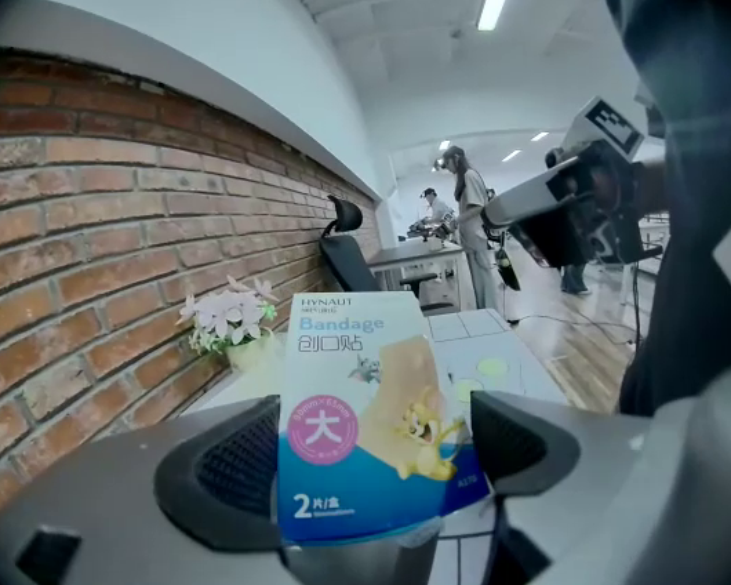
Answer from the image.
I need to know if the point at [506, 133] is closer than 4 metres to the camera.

Yes.

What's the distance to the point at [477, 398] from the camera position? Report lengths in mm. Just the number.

74

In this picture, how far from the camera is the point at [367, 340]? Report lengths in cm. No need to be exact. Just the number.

10

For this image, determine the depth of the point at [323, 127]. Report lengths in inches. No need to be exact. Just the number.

35

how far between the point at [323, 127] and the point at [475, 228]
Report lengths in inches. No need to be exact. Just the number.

49

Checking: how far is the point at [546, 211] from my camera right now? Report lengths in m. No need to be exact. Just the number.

0.14

